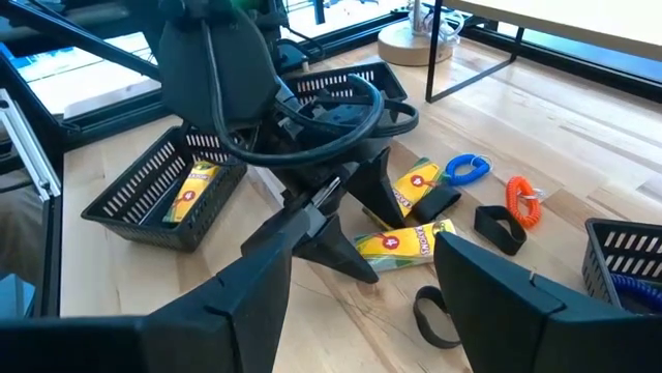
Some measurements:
Input: Must the jaws be moved left so they line up with the yellow crayon packet near (400, 248)? (yes/no)
Output: No
Input: Ignoring left-right and up-down, how far ahead of the fingers along the gripper's pointing direction is the small black basket near (304, 84)? [inches] Digits only.
Output: 16.7
Input: lateral offset of the orange coil from the gripper fingers? [inches]
Output: right 7.1
